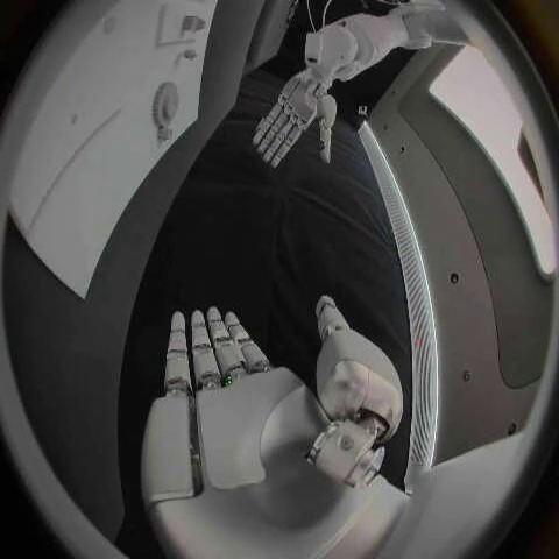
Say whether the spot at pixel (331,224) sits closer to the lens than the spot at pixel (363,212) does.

yes

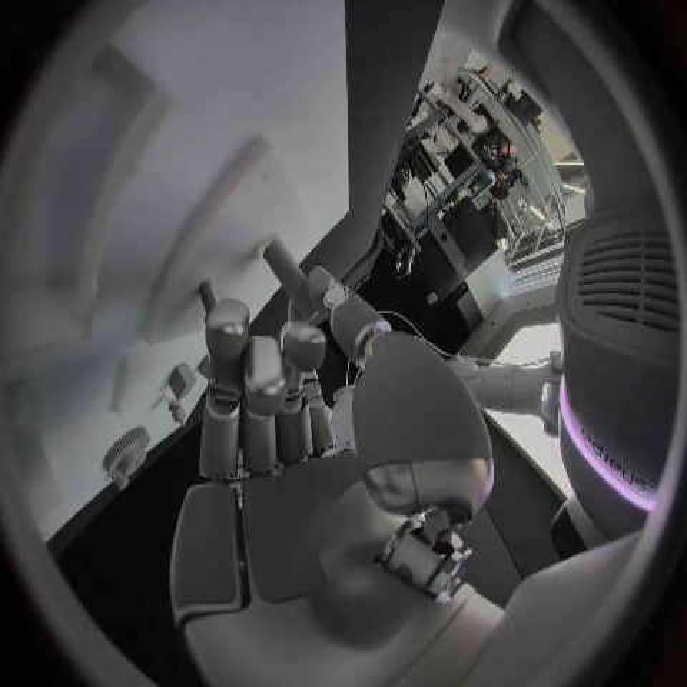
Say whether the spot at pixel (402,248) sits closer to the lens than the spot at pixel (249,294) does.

no

